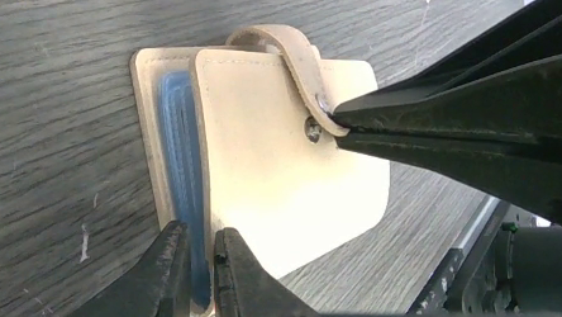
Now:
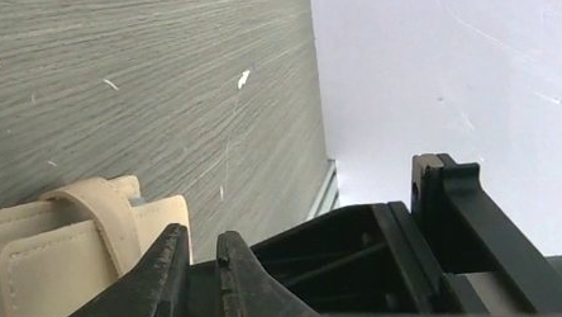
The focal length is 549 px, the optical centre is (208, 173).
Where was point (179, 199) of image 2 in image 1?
[365, 64]
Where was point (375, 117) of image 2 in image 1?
out of view
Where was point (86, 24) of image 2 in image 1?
out of view
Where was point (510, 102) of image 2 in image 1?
out of view
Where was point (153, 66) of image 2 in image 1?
out of view
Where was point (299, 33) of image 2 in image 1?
out of view
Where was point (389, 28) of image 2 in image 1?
out of view
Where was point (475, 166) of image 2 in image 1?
moved
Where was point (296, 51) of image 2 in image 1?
out of view
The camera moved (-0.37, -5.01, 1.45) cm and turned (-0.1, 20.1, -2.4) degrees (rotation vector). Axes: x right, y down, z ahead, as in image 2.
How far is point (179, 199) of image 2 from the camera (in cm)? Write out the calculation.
Match in image 1: (365, 64)
Lens distortion: small
Corrected for the turn = (365, 64) rotated by (0.1, -20.1, 2.4) degrees = (173, 70)
Shift in y = 70 - 199 = -129 px
Pixels from centre = 70 - 173 = -103 px
Depth = (focal length * move down - pixels from centre * move ahead) / shift = (549 * (-5.01) - (-103) * 1.45) / (-129) = (-2750.49 - (-149.35)) / (-129) = -2601.14 / (-129) = 20.2 cm
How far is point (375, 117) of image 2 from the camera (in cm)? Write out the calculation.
Match in image 1: out of view, so can't triangulate
Estimated depth ~ 65.3 cm
